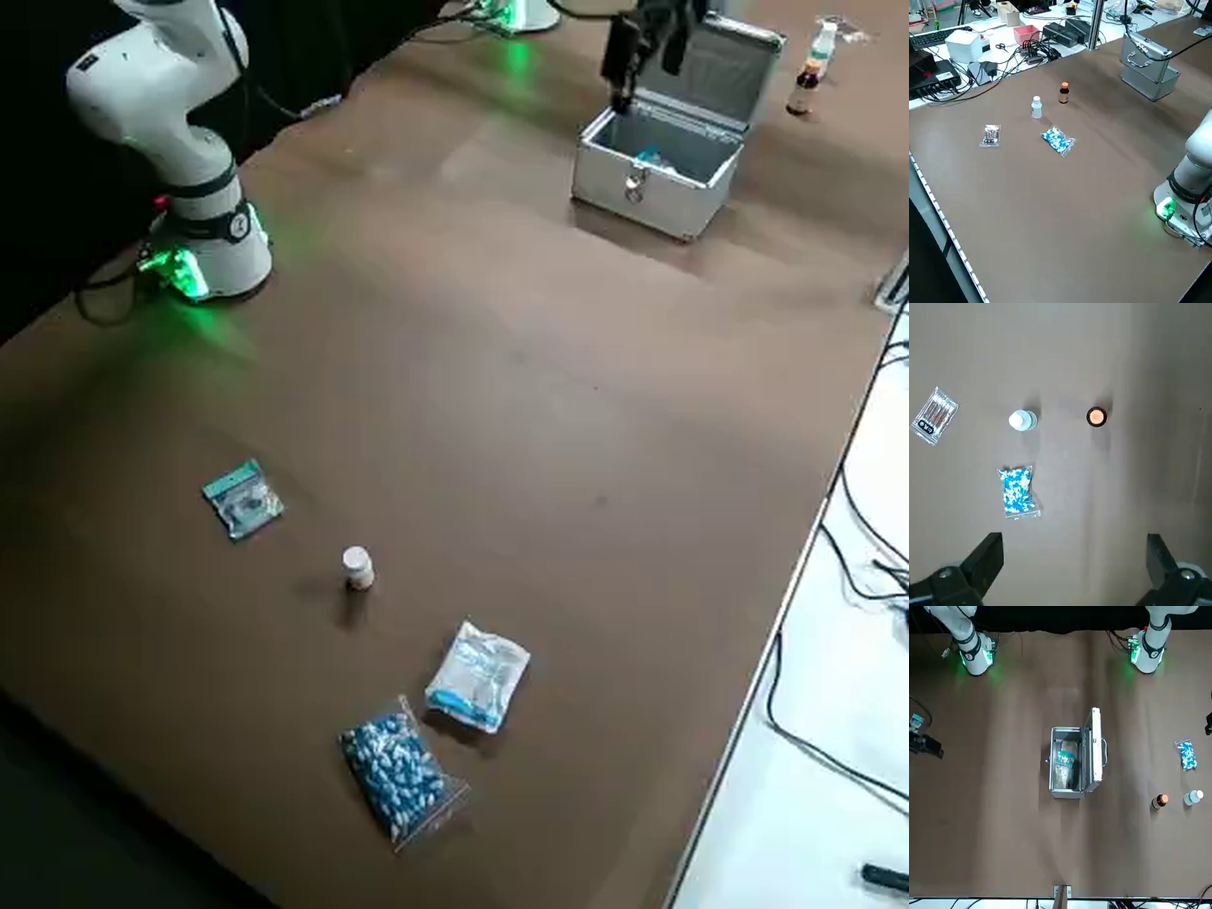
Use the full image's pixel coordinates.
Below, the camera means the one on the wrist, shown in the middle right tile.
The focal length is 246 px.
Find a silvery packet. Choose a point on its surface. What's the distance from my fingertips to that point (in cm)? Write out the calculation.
Where the fingertips would meet: at (1076, 537), depth ≈ 15.6 cm
Silvery packet: at (934, 416), depth ≈ 60.8 cm
Ahead = object depth - fingertip depth = 60.8 - 15.6 = 45.2 cm
Right of the fingertips ≈ -37.9 cm
Down from the fingertips ≈ -15.4 cm
Distance = √(ahead² + right² + down²) = √(45.2² + (-37.9)² + (-15.4)²) = 61.0 cm
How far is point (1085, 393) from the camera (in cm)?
59.2
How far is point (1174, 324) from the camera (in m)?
0.563
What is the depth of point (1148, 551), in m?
0.133
